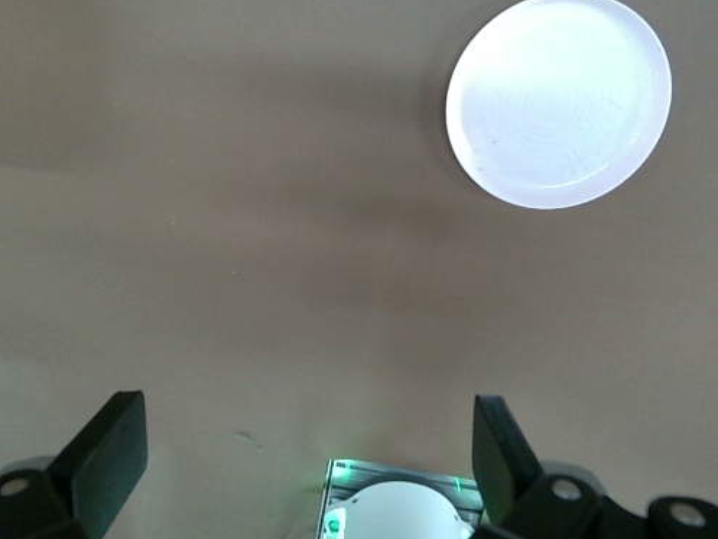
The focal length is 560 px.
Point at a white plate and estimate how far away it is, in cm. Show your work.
Location: (561, 87)
Opposite edges: (477, 181), (641, 17)
Size in the image = √((641 - 477)² + (181 - 17)²) = 232 px
True size ≈ 18.5 cm
Depth = focal length × true size / size in the image = 560 × 18.5 / 232 = 44.7 cm
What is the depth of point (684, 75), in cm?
46.9
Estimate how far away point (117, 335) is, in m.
0.624
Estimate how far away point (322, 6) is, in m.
0.472
